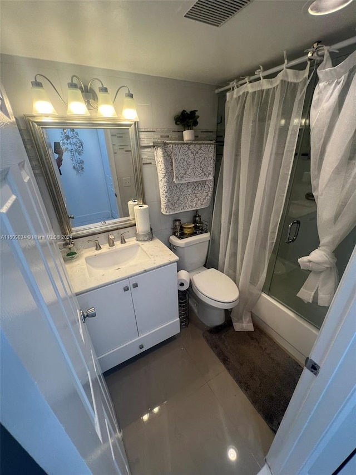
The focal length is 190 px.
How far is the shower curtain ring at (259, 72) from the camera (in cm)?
121.4
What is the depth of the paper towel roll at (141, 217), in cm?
154.3
